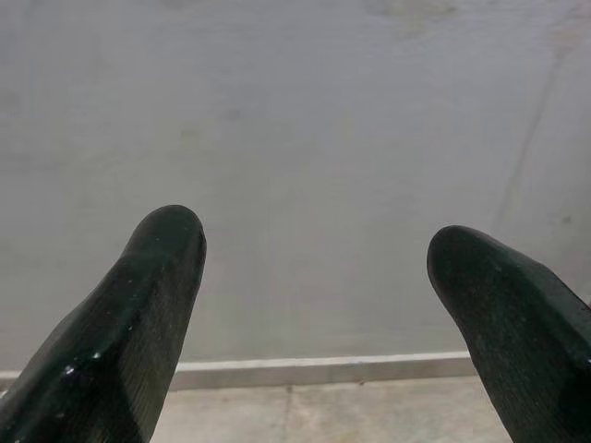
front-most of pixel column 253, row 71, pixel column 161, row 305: pixel column 161, row 305
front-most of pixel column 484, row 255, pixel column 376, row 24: pixel column 484, row 255
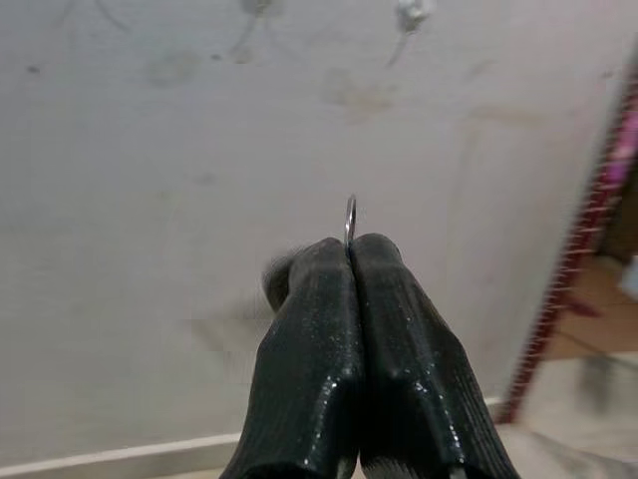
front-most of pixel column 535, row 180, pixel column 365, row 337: pixel column 365, row 337
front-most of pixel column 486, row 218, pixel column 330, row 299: pixel column 330, row 299
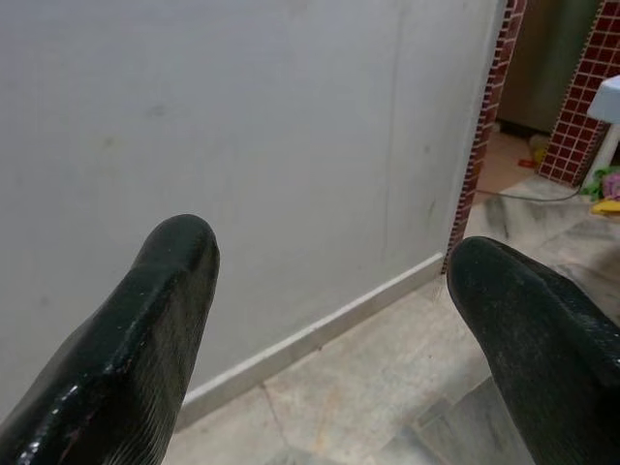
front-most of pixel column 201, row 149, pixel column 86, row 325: pixel column 86, row 325
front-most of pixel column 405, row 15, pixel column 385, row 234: pixel column 405, row 15
